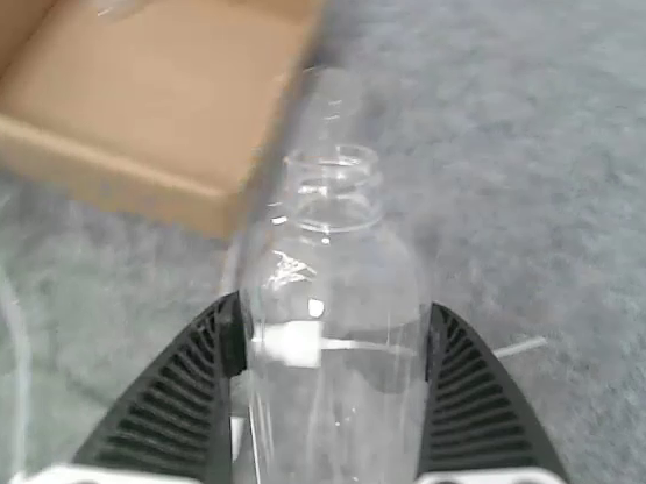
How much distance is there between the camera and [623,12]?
352 millimetres

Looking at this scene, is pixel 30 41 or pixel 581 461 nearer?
pixel 581 461

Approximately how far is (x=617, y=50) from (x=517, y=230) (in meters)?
0.159

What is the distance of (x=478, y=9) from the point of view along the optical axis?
1.117 feet

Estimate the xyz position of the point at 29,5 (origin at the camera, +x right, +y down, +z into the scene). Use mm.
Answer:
(-166, -134, 303)

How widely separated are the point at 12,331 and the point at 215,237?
9.9 centimetres

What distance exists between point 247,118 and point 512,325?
0.182m

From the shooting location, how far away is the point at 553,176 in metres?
0.297

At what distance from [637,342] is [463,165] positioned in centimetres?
12.9

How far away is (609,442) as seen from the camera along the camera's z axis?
0.245 m

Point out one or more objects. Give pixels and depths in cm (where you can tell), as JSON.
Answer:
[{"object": "box", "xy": [120, 166], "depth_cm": 22.6}, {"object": "uncapped bottle", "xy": [329, 232]}]

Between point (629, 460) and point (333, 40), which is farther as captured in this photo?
point (333, 40)

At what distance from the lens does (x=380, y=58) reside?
319mm

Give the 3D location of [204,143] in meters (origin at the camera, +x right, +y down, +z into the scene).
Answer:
(-0.065, -0.054, 0.290)

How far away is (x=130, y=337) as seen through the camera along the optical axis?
0.824ft

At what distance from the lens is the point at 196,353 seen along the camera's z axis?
11.0 cm

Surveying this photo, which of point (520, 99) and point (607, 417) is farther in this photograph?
point (520, 99)

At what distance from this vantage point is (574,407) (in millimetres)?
250
